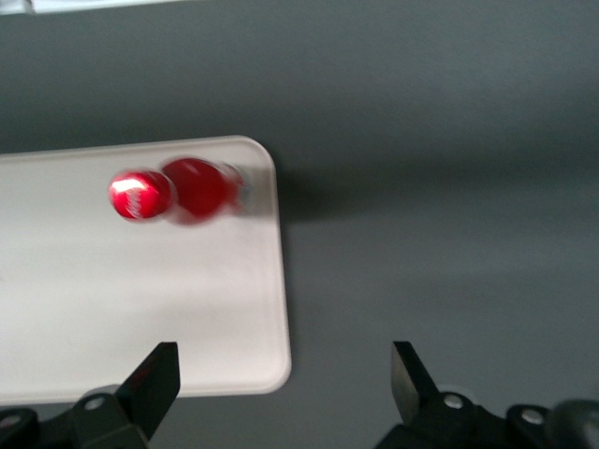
point-to-point distance point (36, 428)–point (175, 144) (m): 0.308
sensor-to-point (36, 428) distance (m): 0.093
viewer distance to point (401, 336) (m): 0.379
direct distance point (153, 45)–point (381, 240) (m): 0.300
point (381, 240) depth value (m): 0.368
